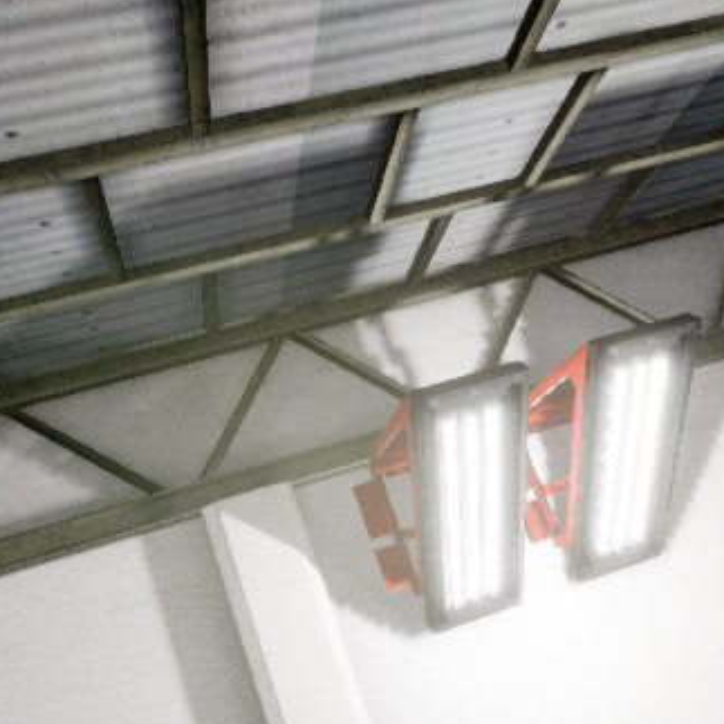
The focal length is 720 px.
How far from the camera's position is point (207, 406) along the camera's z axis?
4658 millimetres

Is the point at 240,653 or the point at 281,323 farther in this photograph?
the point at 281,323

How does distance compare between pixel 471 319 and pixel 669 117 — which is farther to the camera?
pixel 471 319

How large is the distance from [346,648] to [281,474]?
117 centimetres

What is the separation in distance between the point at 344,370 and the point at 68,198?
2199 millimetres

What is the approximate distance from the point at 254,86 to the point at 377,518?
2573 millimetres

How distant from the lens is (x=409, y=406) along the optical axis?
3641 mm

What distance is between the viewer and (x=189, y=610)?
4070mm

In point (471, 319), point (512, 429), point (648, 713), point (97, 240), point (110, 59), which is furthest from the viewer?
point (471, 319)

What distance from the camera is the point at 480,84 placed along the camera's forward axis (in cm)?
348

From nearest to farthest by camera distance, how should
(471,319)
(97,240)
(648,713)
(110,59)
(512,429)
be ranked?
(110,59)
(97,240)
(512,429)
(648,713)
(471,319)

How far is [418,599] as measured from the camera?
171 inches

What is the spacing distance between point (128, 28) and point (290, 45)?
24.3 inches

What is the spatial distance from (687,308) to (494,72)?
2913 millimetres

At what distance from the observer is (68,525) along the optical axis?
13.5 ft

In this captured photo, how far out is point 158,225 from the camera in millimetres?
3620

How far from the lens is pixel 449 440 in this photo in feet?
12.1

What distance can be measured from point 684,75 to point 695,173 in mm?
1341

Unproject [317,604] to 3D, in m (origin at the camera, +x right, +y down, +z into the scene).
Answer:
(-0.27, 1.43, 4.00)

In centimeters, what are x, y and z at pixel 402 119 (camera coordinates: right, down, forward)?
(16, -103, 349)

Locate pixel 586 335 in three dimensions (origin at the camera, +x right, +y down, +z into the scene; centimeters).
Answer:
(157, -13, 536)

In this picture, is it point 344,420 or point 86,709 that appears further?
point 344,420

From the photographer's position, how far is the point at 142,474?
4405 mm
